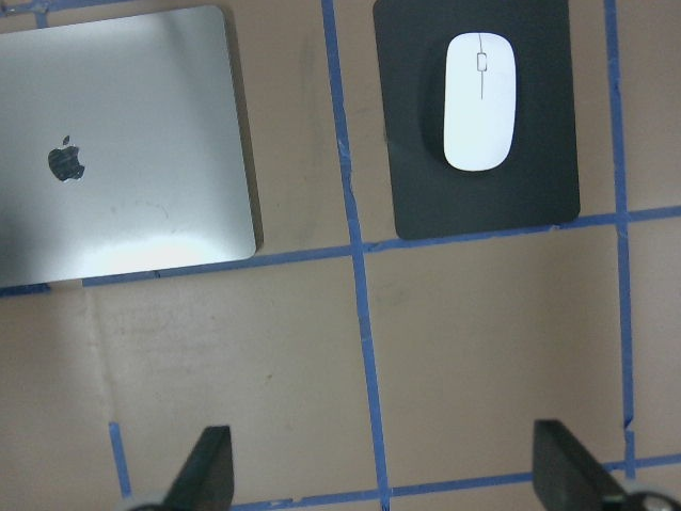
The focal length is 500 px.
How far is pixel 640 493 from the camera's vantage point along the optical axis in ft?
0.34

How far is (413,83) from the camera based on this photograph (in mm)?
420

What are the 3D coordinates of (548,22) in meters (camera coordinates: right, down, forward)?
(0.174, -0.195, 0.413)

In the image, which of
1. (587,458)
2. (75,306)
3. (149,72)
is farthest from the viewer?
(75,306)

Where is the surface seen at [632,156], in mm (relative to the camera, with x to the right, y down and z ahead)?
(253, -86, 428)

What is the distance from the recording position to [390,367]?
0.45 metres

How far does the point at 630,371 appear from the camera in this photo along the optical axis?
45.5 cm

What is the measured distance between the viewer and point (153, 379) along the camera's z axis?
0.45 metres

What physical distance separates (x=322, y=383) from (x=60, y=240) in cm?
26.3

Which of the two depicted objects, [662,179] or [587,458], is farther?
[662,179]

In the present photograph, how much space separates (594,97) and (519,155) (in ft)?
0.26

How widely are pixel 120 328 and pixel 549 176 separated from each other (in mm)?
403

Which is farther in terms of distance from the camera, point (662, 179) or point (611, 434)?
point (611, 434)

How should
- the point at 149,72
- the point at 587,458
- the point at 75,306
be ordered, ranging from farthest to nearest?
the point at 75,306
the point at 149,72
the point at 587,458

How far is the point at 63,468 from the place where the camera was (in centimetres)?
46.4

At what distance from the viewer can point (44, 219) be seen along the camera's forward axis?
0.43 metres

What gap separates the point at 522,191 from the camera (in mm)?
432

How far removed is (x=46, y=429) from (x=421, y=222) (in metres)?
0.39

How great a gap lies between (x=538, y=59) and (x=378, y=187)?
0.17 m

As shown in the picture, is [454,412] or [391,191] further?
[454,412]

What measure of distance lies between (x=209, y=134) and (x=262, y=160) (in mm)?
48

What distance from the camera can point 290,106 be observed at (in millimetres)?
421

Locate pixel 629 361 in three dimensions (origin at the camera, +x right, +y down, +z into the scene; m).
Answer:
(0.265, 0.097, 0.454)
